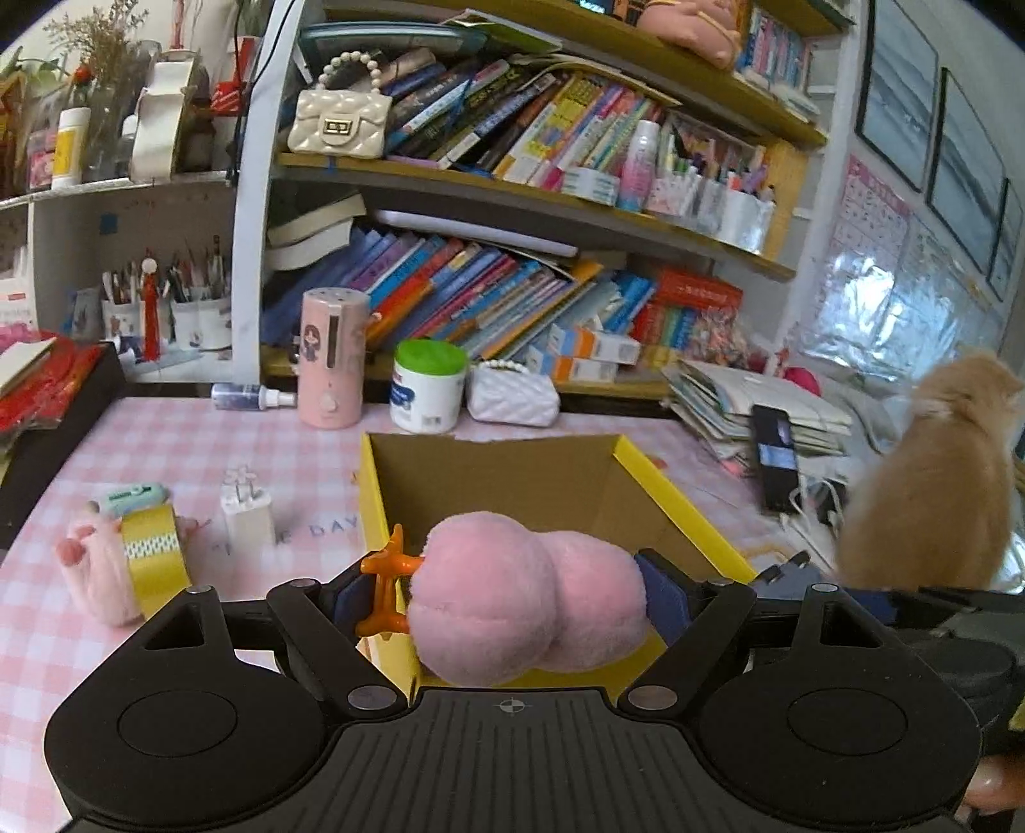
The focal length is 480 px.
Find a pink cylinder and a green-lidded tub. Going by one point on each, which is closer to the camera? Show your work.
Pink cylinder: at (330, 356), depth ≈ 52.2 cm
Green-lidded tub: at (428, 391), depth ≈ 57.9 cm
Depths: 52.2 < 57.9
Closer to the camera: pink cylinder
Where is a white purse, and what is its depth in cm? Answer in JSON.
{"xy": [513, 395], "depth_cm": 65.7}
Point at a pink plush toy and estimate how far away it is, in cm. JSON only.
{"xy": [526, 609], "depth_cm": 11.3}
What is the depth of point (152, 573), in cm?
24.4
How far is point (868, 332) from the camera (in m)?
1.38
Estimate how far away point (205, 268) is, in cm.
66.9
